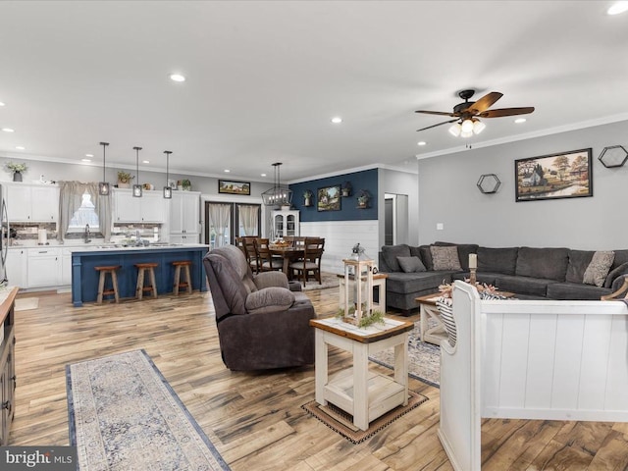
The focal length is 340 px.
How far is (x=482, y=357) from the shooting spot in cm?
154

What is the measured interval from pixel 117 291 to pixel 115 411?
3706mm

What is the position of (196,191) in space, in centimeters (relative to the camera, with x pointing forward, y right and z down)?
(856, -299, -111)

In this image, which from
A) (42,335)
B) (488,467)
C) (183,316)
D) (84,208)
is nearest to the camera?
(488,467)

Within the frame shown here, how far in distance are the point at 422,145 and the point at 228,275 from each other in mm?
4612

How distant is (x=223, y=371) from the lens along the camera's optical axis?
2904mm

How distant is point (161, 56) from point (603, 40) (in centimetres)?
352

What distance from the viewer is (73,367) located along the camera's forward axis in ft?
9.70

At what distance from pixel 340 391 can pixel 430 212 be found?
518 centimetres

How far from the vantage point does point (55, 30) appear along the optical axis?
2.44 m

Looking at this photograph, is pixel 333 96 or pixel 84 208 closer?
pixel 333 96

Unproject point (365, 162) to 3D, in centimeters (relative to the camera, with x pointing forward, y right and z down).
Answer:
(743, 114, -162)

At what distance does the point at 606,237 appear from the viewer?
14.8 feet

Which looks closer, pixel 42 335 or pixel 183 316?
pixel 42 335

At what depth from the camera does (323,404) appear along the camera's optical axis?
231 centimetres

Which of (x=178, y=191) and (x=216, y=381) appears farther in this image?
(x=178, y=191)

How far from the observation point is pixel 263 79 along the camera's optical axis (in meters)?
3.28

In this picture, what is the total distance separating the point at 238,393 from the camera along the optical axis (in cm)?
252

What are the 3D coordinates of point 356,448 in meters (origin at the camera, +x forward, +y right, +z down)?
(1.88, 0.24, 1.19)

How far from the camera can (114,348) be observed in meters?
3.40

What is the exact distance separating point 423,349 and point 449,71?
106 inches

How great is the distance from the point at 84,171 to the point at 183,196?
6.71 ft

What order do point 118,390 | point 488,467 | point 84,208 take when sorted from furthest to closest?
point 84,208 > point 118,390 > point 488,467
